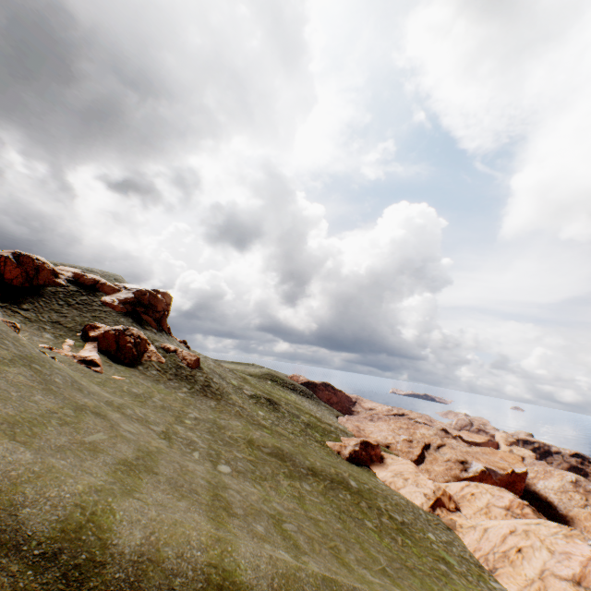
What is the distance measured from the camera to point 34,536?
5242 millimetres

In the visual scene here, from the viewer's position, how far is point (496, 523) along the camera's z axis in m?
27.4

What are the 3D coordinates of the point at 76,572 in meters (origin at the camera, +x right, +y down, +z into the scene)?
(-3.81, 4.82, 5.13)

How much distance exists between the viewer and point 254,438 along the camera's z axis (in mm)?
26859

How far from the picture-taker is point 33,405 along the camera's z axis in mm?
9852

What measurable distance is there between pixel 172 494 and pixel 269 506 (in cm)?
716

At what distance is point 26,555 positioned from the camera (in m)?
4.90

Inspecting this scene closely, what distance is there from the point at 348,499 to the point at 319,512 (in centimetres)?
620

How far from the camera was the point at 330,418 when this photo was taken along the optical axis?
66312 mm

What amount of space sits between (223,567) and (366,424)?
7165cm

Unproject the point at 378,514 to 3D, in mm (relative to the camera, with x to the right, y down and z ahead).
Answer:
(6625, 17581, 23688)

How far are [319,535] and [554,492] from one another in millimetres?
81801

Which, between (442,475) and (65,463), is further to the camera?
(442,475)

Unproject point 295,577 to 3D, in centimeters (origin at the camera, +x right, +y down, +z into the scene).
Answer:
(1, 732, 767)

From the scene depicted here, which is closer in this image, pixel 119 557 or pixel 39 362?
pixel 119 557

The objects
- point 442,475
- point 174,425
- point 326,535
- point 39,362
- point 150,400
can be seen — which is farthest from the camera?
point 442,475

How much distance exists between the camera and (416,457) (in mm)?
56406

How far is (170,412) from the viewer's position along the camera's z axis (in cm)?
2336

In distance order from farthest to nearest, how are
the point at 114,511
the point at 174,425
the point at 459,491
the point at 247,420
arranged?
the point at 459,491 > the point at 247,420 > the point at 174,425 > the point at 114,511

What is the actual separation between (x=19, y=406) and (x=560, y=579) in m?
33.9

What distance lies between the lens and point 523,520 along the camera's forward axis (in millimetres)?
26828

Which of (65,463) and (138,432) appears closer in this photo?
(65,463)

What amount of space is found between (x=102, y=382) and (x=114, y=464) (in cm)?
1586
